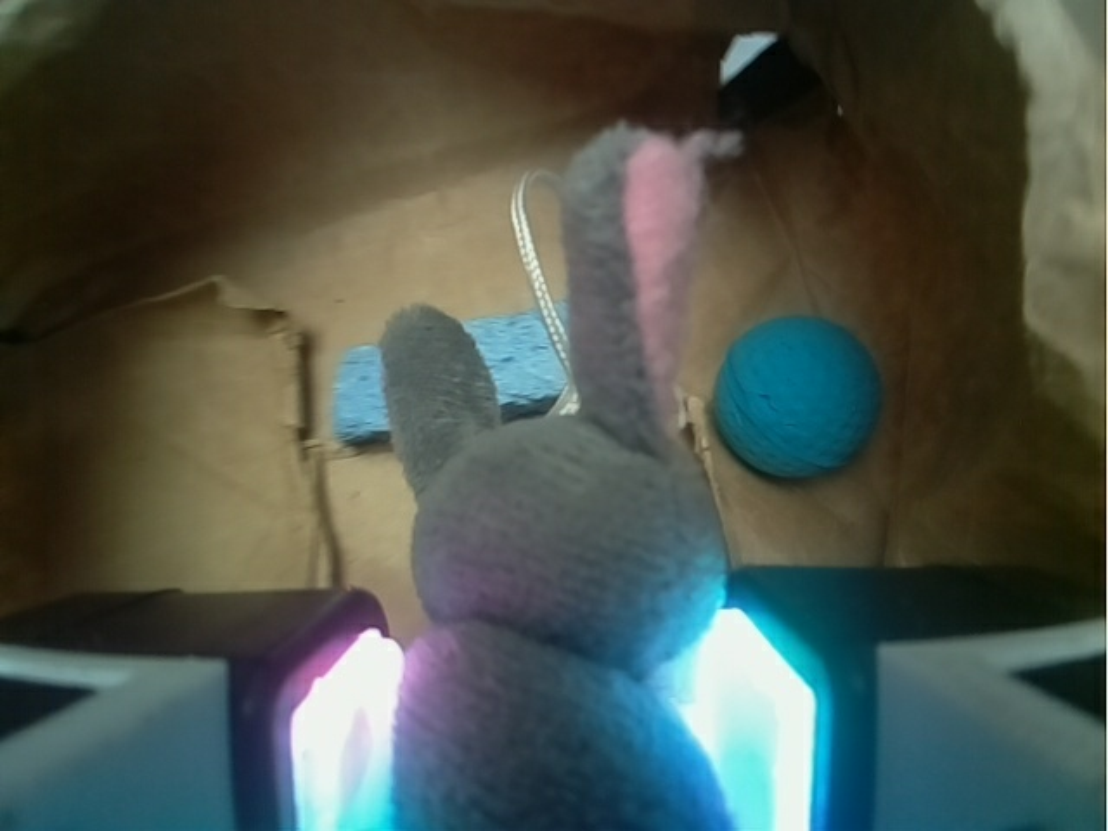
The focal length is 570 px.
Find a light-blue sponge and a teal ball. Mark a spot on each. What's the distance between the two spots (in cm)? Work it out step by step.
Light-blue sponge: at (521, 347), depth ~ 15.3 cm
Teal ball: at (798, 385), depth ~ 13.7 cm
Gap in the image plane ~ 6.8 cm
Depth gap = 15.3 - 13.7 = 1.6 cm
Distance = sqrt(gap in the image plane**2 + depth gap**2) = sqrt(6.8**2 + 1.6**2) = 7.0 cm
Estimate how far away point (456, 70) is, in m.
0.16
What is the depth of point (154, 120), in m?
0.14
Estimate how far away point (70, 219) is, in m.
0.15
